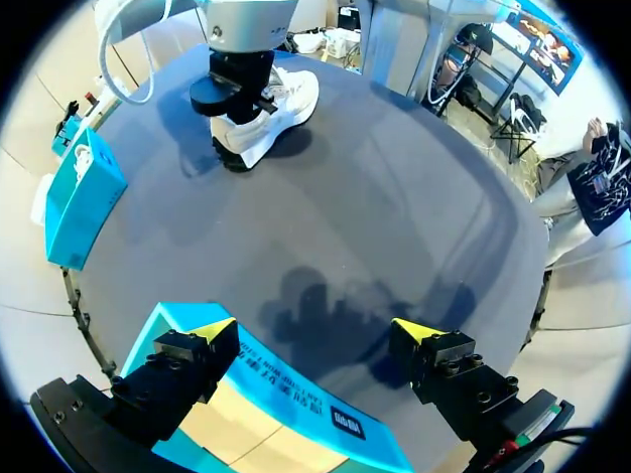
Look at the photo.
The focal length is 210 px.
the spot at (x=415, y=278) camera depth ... 317 millimeters
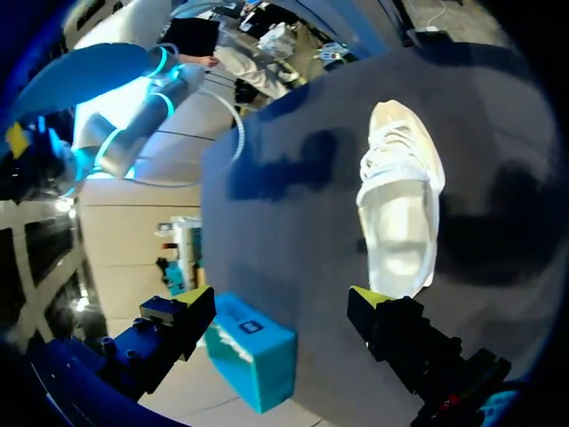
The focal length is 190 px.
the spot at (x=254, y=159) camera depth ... 543 millimeters
